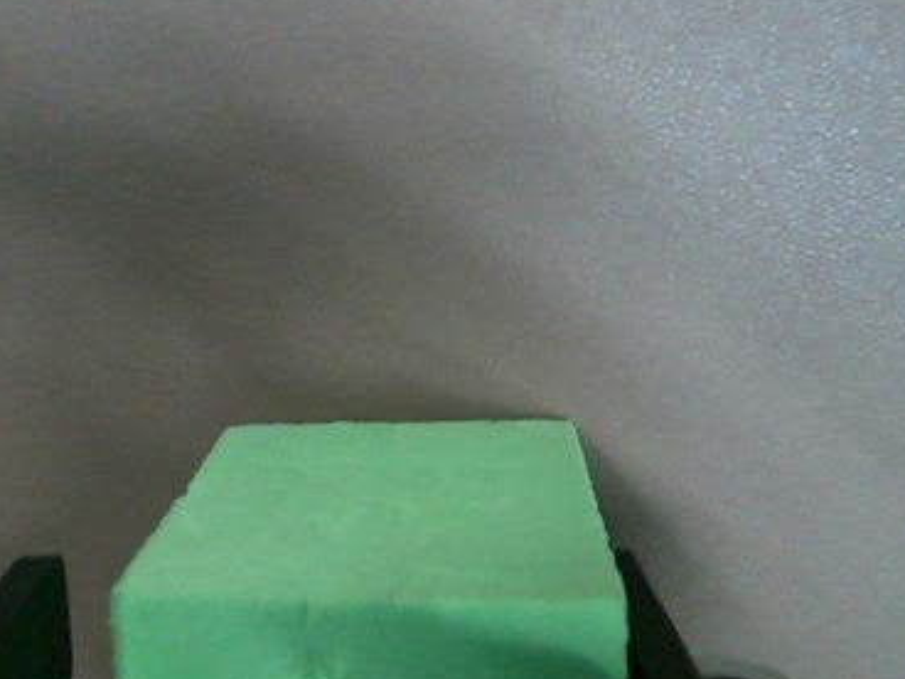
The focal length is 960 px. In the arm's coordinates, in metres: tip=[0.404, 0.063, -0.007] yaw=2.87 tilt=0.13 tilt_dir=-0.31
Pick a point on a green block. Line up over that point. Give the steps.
Green block: pixel (372, 616)
Going straight down, the gripper lands at: (329, 571)
Error right in the picture: about 0.016 m
Error up in the picture: about 0.025 m (measured parallel to the ground, though from here the point appears below the landing spot)
Picture right, in the arm's axes = (cos(yaw), sin(yaw)) = (cos(2.87), sin(2.87)) = (-0.963, 0.268)
Picture up, in the arm's axes = (-sin(yaw), cos(yaw)) = (-0.268, -0.963)
Move = error right * picture right + error up * picture up = 0.016 * (-0.963, 0.268) + 0.025 * (-0.268, -0.963) = (-0.022, -0.020) m
New position = tip + move = (0.404, 0.063) + (-0.022, -0.020) = (0.382, 0.043) m
Length of the move = sqrt((-0.022)^2 + (-0.020)^2) = 0.030 m
Already lined up (within 0.02 m)? 0.030 >= 0.02, so no
